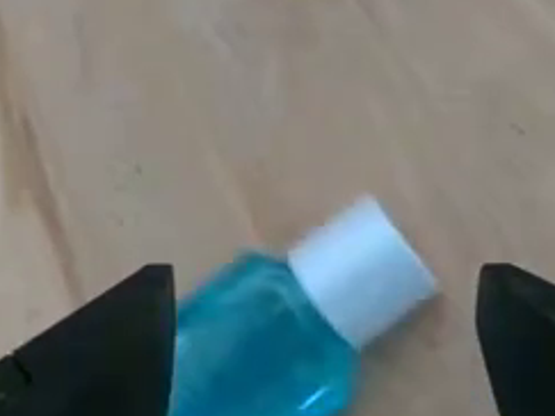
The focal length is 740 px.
If you stuck a marker halfway between the white cap at column 366, row 277 and the blue bottle at column 279, row 321, which side of the marker would the blue bottle at column 279, row 321 be on, left or right?

left

Seen from the camera, does reaching the white cap at column 366, row 277 from its left put the hand between the blue bottle at column 279, row 321 and the white cap at column 366, row 277?

yes

